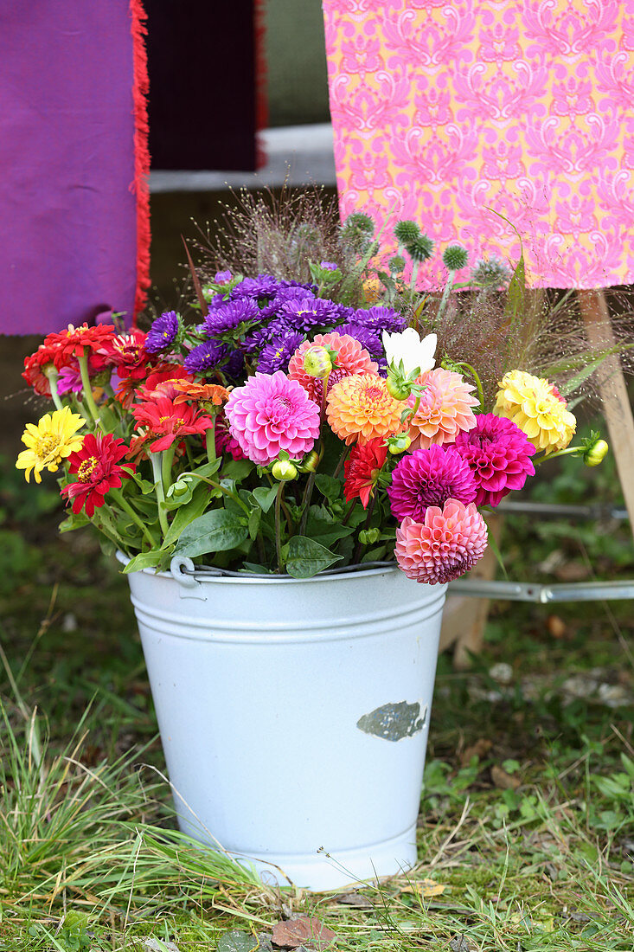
Depth to the spot at column 329, row 657, please. Report lengths in cm. Tell me briefly.
Answer: About 124.0 cm from the camera.
From the camera, how far is the bucket rim in cm? Tell me briefly.
Answer: 120.6 cm, roughly.
What is the distance between the pink dahlia @ column 272, row 417 and the white metal bucket @ column 294, row 714, measured point to point in cm? Tell me briefly.
Answer: It's about 29.2 cm.
how far away is the spot at column 101, row 464 from the camera in this shot
Report lengths in cm. Tell me briefly.
Answer: Estimated at 117.0 cm.
